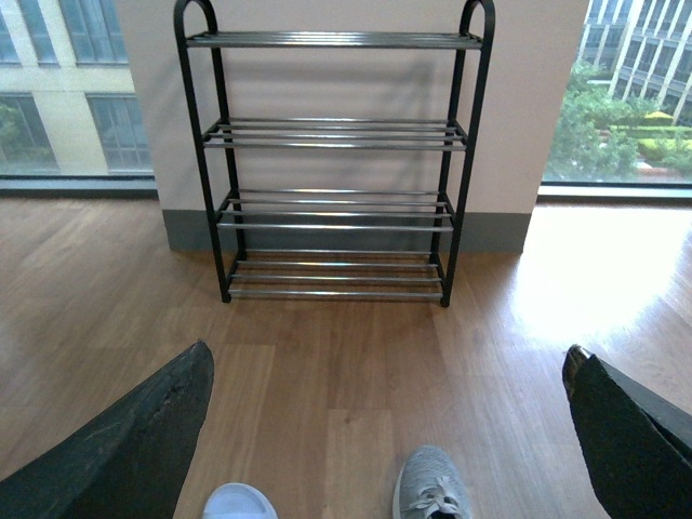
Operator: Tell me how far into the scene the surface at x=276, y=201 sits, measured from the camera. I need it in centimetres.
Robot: 105.6 cm.
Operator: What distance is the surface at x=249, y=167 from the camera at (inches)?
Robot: 40.3 in.
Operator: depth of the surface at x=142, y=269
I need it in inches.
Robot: 41.3 in.
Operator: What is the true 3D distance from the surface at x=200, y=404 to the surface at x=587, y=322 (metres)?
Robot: 0.950 m.
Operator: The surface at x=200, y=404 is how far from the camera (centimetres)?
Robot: 9.3 cm.
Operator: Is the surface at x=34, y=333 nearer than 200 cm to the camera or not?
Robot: Yes.
